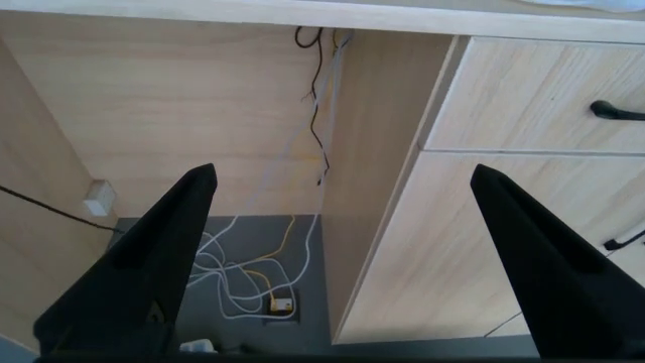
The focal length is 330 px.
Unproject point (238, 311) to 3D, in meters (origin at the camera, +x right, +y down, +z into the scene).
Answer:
(-0.242, 0.364, 0.958)

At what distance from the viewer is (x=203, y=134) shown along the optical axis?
86.7cm

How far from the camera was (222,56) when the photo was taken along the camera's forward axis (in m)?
0.712

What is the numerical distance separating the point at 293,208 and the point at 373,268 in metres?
0.582

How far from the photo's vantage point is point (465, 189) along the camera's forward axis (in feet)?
1.462

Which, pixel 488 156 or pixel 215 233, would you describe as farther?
pixel 215 233

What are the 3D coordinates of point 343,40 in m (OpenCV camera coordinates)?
(0.047, -0.313, 0.702)

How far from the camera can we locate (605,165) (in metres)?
0.437

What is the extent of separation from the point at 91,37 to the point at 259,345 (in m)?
0.845

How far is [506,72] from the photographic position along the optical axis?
0.311 meters

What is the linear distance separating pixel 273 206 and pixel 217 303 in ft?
1.136

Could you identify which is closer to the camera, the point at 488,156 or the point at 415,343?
the point at 488,156

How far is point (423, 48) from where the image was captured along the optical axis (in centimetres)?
35.9

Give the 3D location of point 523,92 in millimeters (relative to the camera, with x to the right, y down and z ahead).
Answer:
(208, -97, 333)

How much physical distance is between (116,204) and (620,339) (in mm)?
1221

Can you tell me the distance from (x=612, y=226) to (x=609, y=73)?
0.351 metres

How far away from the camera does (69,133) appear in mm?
836

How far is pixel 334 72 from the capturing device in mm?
757

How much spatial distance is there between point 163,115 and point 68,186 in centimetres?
34.9

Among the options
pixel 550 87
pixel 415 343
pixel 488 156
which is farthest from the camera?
pixel 415 343

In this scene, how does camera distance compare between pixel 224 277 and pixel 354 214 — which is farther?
pixel 224 277

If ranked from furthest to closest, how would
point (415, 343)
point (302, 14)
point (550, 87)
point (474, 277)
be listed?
point (415, 343) → point (474, 277) → point (550, 87) → point (302, 14)

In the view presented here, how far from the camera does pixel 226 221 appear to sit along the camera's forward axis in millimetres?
1127
